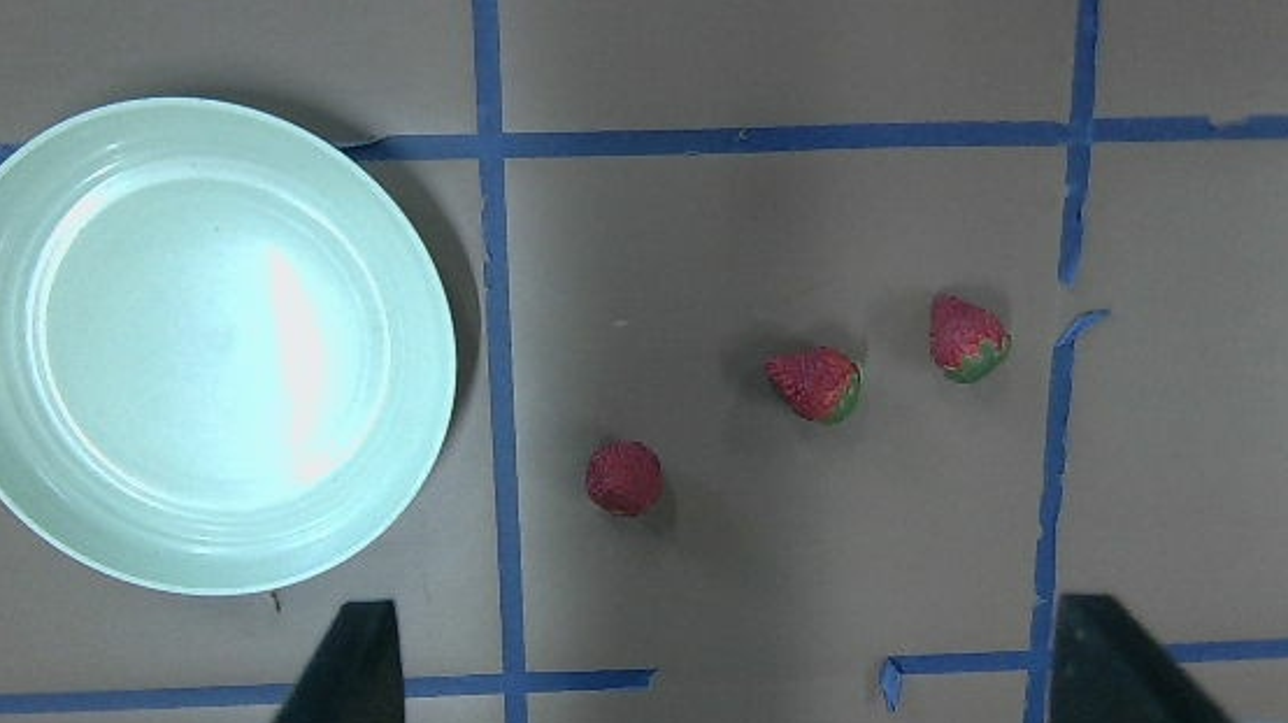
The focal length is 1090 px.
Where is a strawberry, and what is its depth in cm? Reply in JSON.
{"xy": [817, 382], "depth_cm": 43.3}
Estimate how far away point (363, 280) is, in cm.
43.4
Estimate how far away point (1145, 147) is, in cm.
44.4
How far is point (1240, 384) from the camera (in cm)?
47.1
